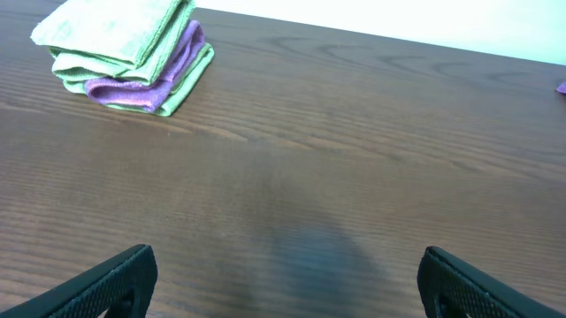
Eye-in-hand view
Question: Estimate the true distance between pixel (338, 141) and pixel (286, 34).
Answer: 275 millimetres or so.

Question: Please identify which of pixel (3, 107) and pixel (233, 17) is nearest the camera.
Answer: Pixel (3, 107) is closest.

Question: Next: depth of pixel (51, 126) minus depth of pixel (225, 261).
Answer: Roughly 70 millimetres farther from the camera.

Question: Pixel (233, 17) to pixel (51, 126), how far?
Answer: Best guess: 364 millimetres.

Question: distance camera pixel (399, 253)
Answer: 246 millimetres.

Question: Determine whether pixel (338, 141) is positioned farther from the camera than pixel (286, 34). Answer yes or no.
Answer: No

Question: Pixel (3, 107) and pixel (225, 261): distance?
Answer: Best guess: 298 millimetres.

